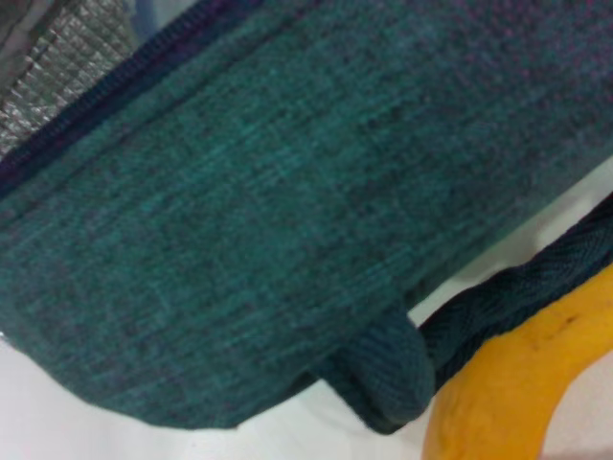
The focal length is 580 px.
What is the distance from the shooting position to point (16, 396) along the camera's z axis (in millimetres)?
257

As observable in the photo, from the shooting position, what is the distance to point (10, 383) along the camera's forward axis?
0.845 feet
